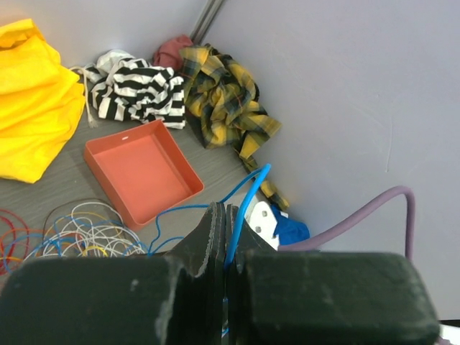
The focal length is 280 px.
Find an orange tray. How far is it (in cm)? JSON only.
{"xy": [139, 165], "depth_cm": 65.7}
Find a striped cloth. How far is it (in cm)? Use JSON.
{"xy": [131, 89], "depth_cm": 64.1}
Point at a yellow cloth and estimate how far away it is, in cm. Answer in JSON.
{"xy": [42, 100], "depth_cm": 52.7}
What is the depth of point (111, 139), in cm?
59.5
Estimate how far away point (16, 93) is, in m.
0.489
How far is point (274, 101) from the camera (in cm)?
75.1
